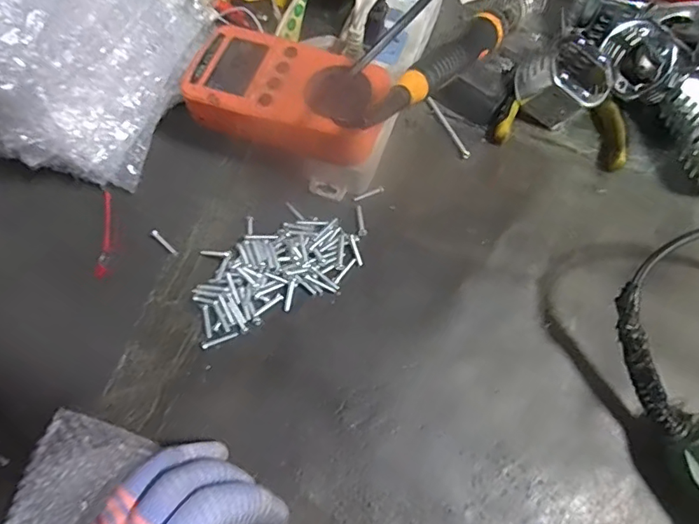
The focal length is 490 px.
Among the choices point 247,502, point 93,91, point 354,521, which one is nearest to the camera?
point 247,502

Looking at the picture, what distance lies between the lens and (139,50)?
0.328 m

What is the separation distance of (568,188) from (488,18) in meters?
0.132

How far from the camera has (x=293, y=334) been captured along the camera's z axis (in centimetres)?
31.9

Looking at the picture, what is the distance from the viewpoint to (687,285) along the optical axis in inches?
13.06

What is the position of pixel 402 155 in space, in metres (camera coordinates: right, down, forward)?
(0.040, -0.080, 0.370)

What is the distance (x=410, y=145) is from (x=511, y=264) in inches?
4.57

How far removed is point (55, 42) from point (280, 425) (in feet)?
0.788

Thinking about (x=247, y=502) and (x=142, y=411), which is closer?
(x=247, y=502)

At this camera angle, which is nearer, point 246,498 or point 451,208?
point 246,498

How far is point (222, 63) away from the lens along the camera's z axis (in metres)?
0.326

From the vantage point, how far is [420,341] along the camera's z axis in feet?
1.038

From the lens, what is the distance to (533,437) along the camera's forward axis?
295 mm

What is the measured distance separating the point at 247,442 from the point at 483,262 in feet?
0.628

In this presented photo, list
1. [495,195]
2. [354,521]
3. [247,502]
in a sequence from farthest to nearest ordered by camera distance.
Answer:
[495,195] > [354,521] > [247,502]

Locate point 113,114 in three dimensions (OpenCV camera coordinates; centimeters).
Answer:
(-15.6, -9.8, 32.6)

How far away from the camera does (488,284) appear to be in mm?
330

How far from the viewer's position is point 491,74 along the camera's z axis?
0.389 metres

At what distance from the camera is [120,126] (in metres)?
0.337

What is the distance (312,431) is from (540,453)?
135 millimetres

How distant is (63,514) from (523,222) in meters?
0.330

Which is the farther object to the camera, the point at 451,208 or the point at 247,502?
the point at 451,208

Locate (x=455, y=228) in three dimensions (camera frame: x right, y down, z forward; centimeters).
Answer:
(7.5, -2.3, 34.7)
